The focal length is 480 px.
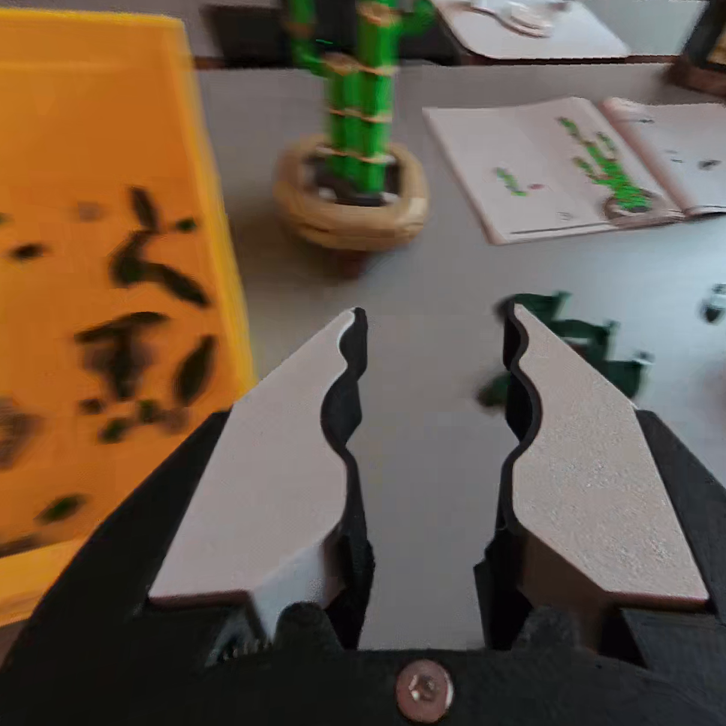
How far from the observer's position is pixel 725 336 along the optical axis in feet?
1.088

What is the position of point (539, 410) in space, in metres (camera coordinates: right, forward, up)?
(0.035, 0.089, -0.009)

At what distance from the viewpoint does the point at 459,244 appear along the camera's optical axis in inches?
14.40

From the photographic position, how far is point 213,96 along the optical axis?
43.7cm

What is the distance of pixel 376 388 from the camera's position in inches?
11.71

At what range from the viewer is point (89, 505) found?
0.256m

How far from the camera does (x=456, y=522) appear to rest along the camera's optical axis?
10.11 inches

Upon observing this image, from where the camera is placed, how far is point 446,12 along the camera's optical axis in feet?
1.828

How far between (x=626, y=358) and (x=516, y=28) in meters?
0.462

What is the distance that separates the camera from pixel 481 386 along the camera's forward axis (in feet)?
0.988

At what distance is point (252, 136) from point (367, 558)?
34.3 centimetres

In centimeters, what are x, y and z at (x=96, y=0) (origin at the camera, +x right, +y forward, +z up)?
(-24.3, 49.9, 34.4)

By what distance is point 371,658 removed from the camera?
2.12 inches

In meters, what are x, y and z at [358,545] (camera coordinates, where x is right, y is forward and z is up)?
(0.001, 0.221, -0.082)
